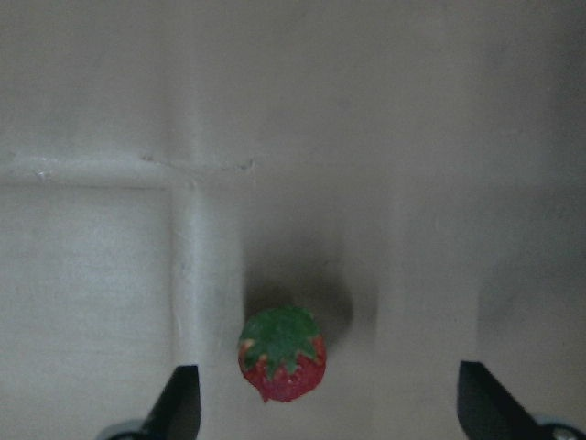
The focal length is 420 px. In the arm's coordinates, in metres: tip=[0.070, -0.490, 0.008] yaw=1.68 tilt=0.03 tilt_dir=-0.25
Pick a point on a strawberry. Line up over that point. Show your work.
Strawberry: pixel (281, 354)
Going straight down, the gripper lands at: (325, 361)
Offset right in the picture: about -0.016 m
Offset up in the picture: about 0.016 m
Picture right, in the arm's axes = (cos(yaw), sin(yaw)) = (cos(1.68), sin(1.68)) = (-0.109, 0.994)
Picture up, in the arm's axes = (-sin(yaw), cos(yaw)) = (-0.994, -0.109)
Move = offset right * picture right + offset up * picture up = -0.016 * (-0.109, 0.994) + 0.016 * (-0.994, -0.109) = (-0.014, -0.018) m
Goal = tip + move = (0.070, -0.490) + (-0.014, -0.018) = (0.056, -0.508) m
Length of the move = sqrt((-0.014)^2 + (-0.018)^2) = 0.023 m
Lined up to begin with (within 0.02 m)? 0.023 >= 0.02, so no
